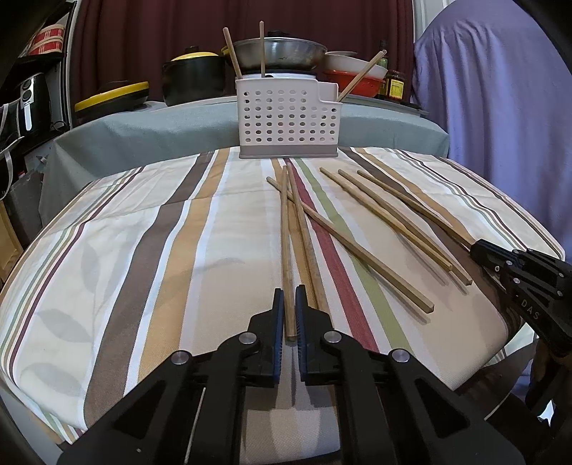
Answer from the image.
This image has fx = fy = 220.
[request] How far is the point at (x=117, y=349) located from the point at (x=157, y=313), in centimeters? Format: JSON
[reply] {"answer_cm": 3.9}
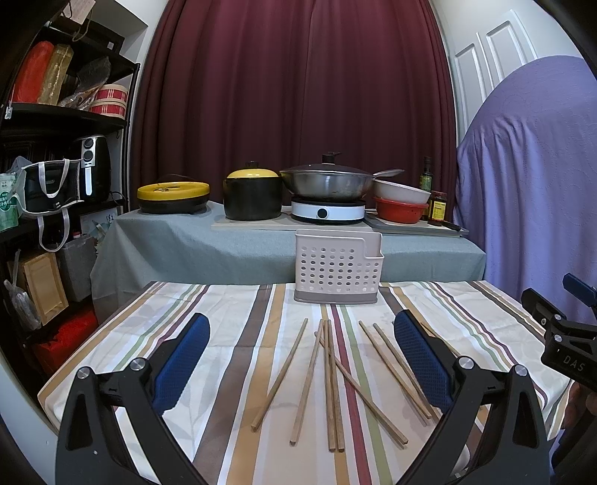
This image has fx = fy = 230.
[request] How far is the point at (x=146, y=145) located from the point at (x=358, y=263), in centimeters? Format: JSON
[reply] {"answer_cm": 119.7}
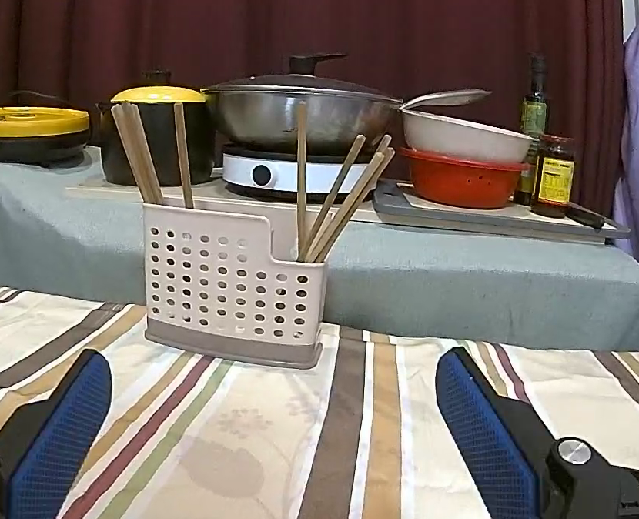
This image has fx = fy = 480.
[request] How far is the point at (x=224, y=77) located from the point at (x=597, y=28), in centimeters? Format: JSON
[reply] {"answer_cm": 88.1}
